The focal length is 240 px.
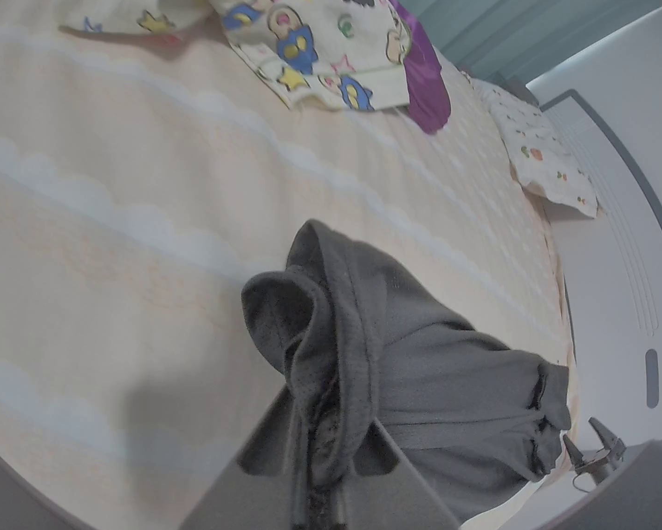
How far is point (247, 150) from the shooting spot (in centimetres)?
11.4

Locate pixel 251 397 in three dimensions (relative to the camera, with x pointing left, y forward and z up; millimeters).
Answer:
(31, 86, -53)

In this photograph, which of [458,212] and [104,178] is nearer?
[104,178]

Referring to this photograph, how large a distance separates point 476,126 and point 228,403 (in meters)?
0.696

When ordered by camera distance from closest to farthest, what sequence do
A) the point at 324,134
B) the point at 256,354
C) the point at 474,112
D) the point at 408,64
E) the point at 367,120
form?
the point at 256,354 → the point at 324,134 → the point at 367,120 → the point at 408,64 → the point at 474,112

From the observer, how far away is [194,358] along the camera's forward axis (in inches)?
3.07

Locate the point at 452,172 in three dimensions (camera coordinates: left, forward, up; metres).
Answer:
(-0.152, 0.271, 0.114)

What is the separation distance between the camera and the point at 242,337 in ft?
0.297

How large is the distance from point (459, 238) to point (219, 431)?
0.795 feet

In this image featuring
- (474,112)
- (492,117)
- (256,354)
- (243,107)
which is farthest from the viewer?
(492,117)

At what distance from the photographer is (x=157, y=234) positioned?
0.081 m

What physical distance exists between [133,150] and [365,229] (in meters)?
0.131

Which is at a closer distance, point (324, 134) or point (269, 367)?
point (269, 367)

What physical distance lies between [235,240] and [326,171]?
7.5 centimetres

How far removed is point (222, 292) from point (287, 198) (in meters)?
0.059

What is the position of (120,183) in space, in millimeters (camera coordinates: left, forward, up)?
(86, 75, 33)

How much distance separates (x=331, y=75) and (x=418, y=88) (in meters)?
0.115

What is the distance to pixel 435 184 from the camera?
0.747ft

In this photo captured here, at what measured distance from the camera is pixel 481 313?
0.214 metres

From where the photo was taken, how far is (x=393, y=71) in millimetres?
190

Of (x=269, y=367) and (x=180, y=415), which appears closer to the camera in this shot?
(x=180, y=415)

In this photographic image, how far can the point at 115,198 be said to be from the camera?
0.073 metres

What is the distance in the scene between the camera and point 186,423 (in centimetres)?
6.9
